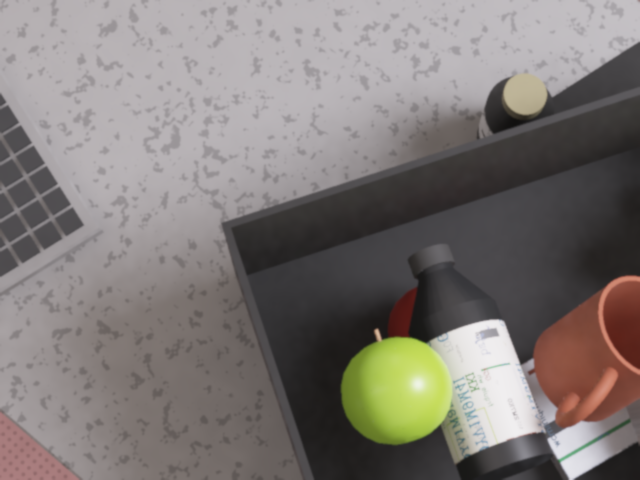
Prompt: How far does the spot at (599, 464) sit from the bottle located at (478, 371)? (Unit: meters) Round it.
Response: ~0.2 m

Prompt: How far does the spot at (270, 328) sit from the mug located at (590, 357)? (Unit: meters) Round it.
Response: ~0.3 m

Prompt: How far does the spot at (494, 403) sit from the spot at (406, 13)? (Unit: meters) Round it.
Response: ~0.4 m

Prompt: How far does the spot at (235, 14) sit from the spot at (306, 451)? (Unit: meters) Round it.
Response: ~0.3 m

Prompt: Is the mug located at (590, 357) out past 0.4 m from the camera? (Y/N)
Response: Y

